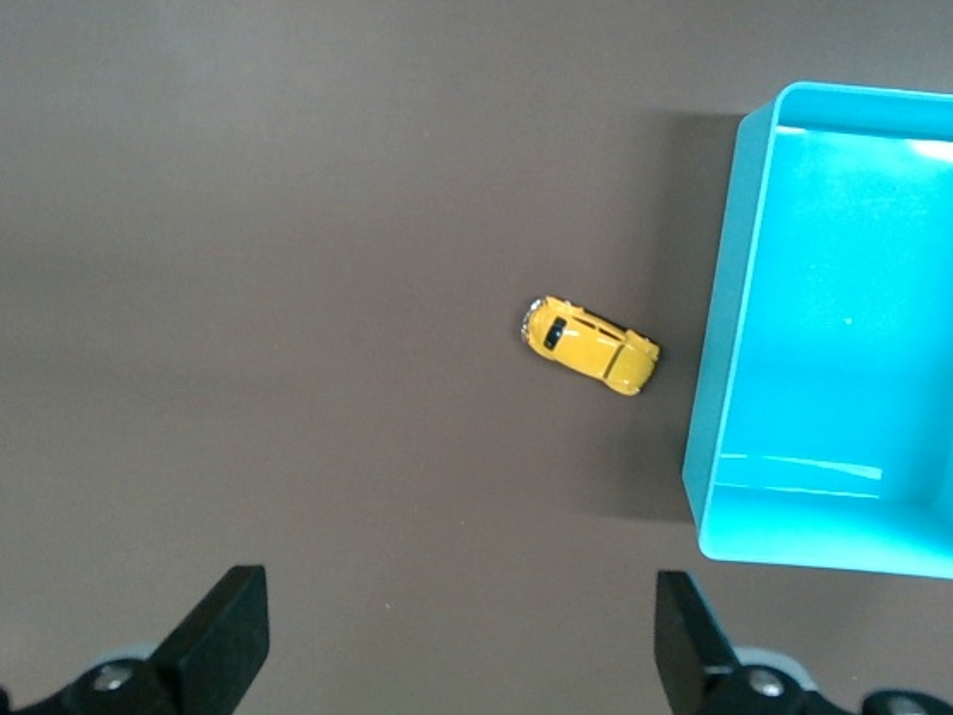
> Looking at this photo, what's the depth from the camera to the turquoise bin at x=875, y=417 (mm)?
Roughly 541 mm from the viewpoint.
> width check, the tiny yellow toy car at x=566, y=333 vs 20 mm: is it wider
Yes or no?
yes
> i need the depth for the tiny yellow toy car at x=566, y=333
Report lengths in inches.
The tiny yellow toy car at x=566, y=333 sits about 19.9 in away.
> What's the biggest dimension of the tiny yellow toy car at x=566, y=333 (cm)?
Roughly 10.7 cm at its longest.
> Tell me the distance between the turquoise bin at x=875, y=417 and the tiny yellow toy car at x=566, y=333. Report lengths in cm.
My estimate is 26.8 cm.
